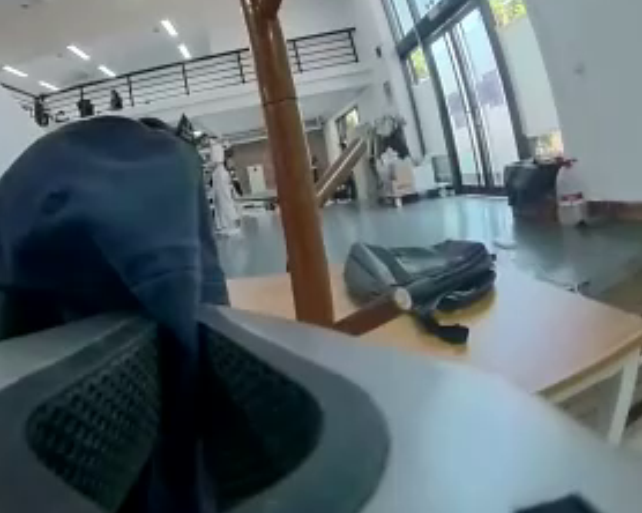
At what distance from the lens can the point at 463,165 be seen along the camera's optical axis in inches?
208.48

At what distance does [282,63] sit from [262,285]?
1.20 metres

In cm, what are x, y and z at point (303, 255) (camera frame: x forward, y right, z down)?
(30.1, -1.4, -0.1)

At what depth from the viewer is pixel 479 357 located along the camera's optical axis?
77.1 centimetres

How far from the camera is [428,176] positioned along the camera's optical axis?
19.024ft

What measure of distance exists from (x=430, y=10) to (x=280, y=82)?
5433 millimetres

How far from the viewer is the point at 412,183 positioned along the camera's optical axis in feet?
18.84

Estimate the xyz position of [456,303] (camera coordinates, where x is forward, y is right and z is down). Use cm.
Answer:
(99.3, 35.3, 13.0)

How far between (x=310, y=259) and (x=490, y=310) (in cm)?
80.3

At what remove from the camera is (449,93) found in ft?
16.23

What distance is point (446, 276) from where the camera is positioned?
1075mm

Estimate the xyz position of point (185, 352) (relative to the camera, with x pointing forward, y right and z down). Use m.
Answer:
(0.109, -0.041, 0.032)

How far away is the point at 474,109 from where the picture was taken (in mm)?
4564

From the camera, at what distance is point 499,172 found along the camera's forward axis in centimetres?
455.9

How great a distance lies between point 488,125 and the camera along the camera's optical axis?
444.9 centimetres
